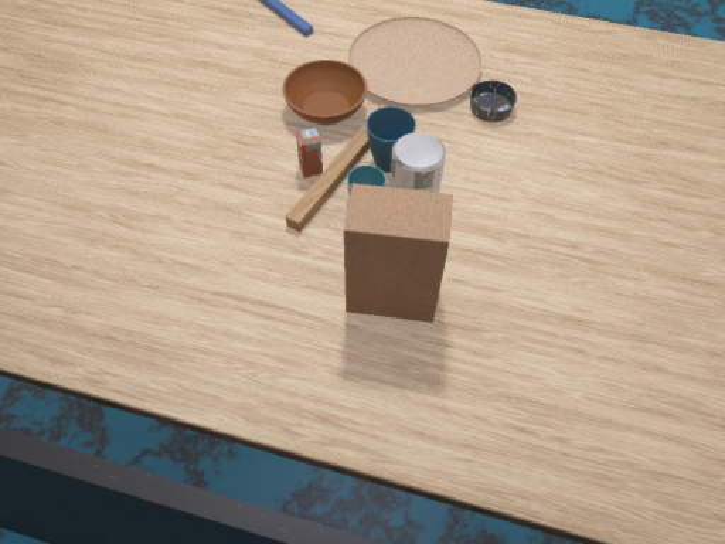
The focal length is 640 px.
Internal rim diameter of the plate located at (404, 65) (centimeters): 23.2
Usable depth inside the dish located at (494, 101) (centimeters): 2.3
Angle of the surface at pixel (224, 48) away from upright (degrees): 90
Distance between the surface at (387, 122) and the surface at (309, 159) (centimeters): 13.5
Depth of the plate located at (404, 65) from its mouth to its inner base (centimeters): 1.3
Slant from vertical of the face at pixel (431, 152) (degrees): 90
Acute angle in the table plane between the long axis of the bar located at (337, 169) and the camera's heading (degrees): 30
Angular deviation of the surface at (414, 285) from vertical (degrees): 0
